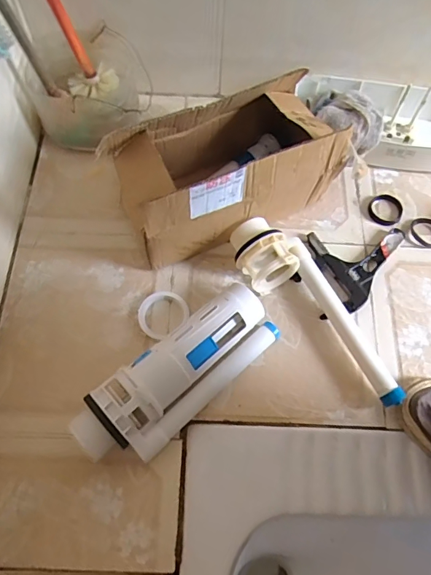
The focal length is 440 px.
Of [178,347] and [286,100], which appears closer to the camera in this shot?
[178,347]

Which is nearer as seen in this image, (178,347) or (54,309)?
(178,347)

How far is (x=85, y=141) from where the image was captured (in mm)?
726

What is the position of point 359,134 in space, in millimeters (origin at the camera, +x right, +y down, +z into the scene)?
(220, -233, 679)

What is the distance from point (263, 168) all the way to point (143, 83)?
1.116 ft

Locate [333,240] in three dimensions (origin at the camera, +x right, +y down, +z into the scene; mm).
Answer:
(188, -75, 707)

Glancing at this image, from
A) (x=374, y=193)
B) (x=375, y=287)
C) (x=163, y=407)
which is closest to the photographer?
(x=163, y=407)

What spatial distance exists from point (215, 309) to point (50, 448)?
0.902ft

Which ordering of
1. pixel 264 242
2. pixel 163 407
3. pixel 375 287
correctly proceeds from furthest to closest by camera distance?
1. pixel 375 287
2. pixel 264 242
3. pixel 163 407

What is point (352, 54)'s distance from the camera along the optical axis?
739 millimetres

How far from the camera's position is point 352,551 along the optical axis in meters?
0.651

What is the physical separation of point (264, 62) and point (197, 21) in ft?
0.435

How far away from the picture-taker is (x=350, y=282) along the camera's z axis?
2.189 feet

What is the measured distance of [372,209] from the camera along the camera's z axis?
0.733 m

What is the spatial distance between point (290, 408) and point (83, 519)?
0.293 m

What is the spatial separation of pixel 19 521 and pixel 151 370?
0.794 ft

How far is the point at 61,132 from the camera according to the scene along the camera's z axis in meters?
0.709

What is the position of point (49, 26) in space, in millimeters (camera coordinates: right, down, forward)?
(-253, -397, 676)

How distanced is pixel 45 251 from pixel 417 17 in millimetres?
672

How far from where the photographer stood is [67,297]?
0.640 meters

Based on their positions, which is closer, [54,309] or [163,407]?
[163,407]

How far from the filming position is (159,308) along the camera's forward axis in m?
0.644

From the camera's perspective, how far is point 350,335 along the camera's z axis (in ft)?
1.995
